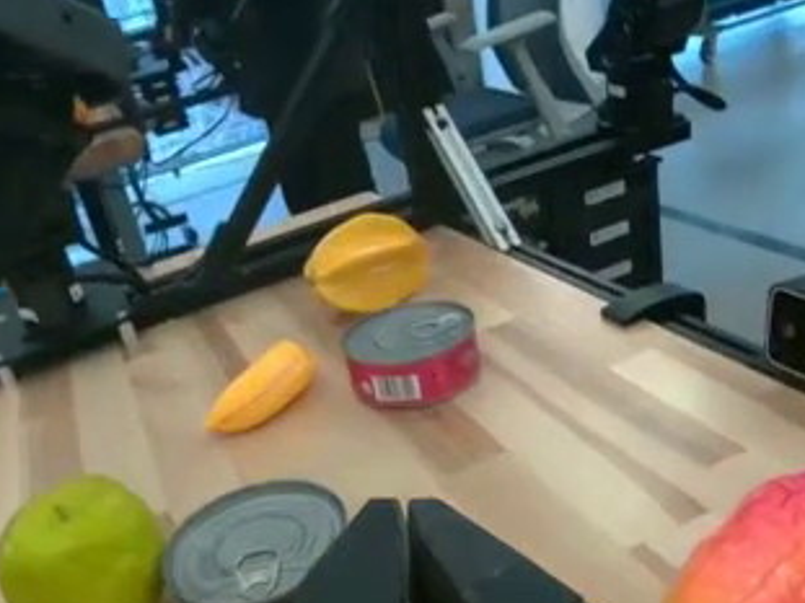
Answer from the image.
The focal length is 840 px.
Which side of centre, left or right, is the only one the green apple is absent from? -> right
Sorting detections by x descending, would the green apple come before or after an object sitting exactly at the image centre? -> after
